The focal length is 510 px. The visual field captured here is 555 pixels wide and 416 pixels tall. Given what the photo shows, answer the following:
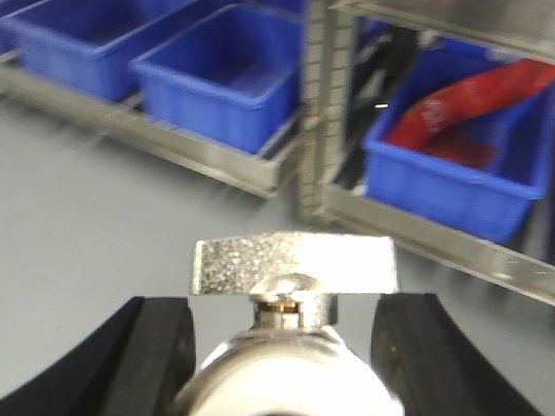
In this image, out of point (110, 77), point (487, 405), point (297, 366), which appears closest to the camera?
point (487, 405)

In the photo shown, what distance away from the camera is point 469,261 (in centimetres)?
119.3

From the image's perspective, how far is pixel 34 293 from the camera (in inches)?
51.46

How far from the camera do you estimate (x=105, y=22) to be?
1741mm

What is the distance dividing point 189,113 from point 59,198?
487 mm

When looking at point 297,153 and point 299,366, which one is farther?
point 297,153

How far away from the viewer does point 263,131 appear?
126.8 cm

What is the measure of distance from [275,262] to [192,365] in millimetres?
31

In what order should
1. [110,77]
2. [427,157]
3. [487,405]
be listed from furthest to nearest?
1. [110,77]
2. [427,157]
3. [487,405]

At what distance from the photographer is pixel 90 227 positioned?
4.694 feet

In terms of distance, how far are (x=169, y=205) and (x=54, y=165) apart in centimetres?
41.3

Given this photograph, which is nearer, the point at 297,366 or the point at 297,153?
the point at 297,366

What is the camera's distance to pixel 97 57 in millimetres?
1358

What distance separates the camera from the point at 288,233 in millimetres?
134

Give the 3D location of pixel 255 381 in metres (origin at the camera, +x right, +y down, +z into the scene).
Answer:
(-0.005, 0.035, 0.107)

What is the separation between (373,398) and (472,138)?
1.353 m

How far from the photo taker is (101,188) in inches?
59.80

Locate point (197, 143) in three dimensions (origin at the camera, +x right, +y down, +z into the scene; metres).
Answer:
(-0.212, -0.172, 1.363)

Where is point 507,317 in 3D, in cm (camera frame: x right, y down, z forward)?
(55.6, 26.4, 128.0)

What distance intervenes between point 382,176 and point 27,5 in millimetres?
1214

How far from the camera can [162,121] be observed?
1401 mm

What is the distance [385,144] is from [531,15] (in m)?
0.507

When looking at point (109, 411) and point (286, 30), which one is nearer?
point (109, 411)
